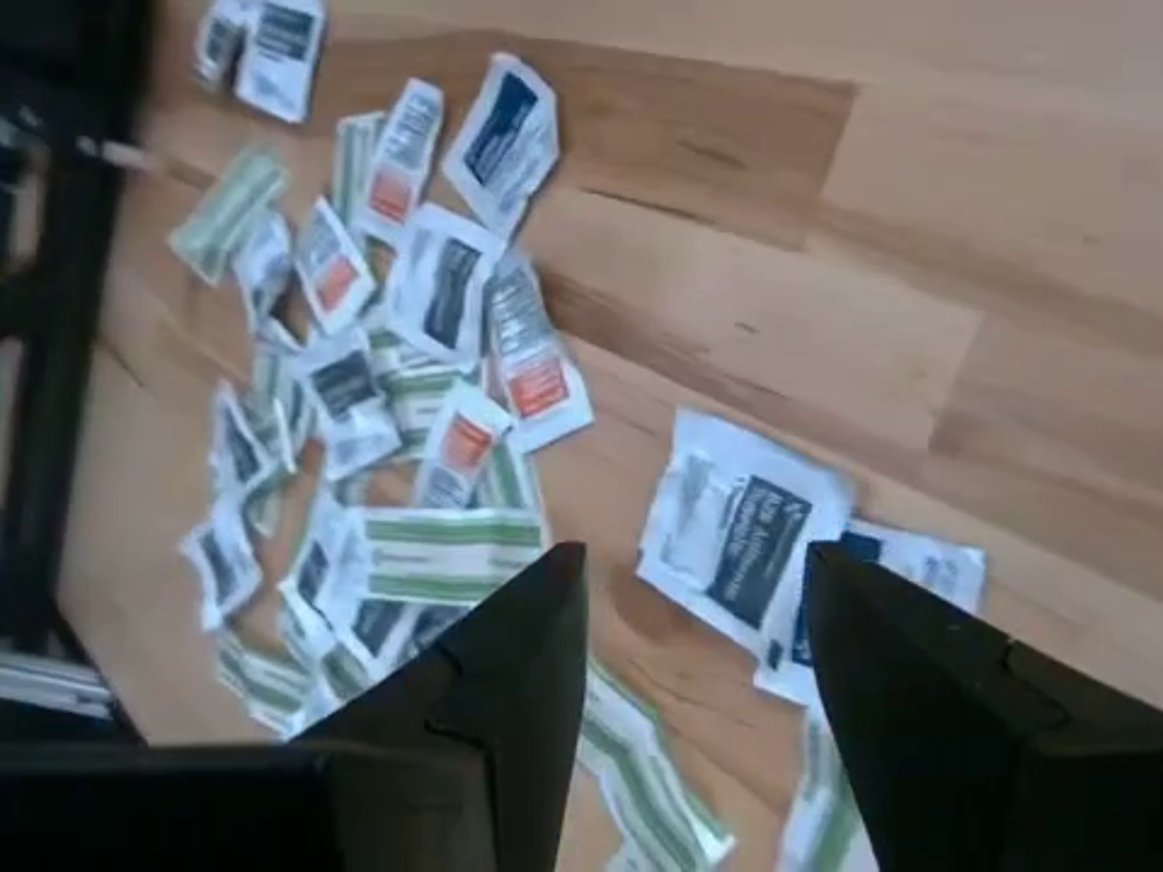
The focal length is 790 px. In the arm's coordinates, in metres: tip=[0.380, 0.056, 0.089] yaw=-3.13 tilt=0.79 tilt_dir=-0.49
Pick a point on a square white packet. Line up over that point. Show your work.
Square white packet: at (735, 538)
Spot straight below the gripper: (949, 514)
Gap right in the image ≈ -0.056 m
Gap up in the image ≈ -0.010 m
Image right, in the arm's axes = (cos(yaw), sin(yaw)) = (cos(-3.13), sin(-3.13)) = (-1.000, -0.012)
Image up, in the arm's axes = (-sin(yaw), cos(yaw)) = (0.012, -1.000)
Move = gap right × image right + gap up × image up = -0.056 × (-1.000, -0.012) + (-0.010) × (0.012, -1.000) = (0.056, 0.011) m
Goal = tip + move = (0.380, 0.056) + (0.056, 0.011) = (0.436, 0.067) m
Length of the move = √(0.056² + 0.011²) = 0.057 m
Lined up before moving (within 0.02 m)? 0.057 ≥ 0.02, so no
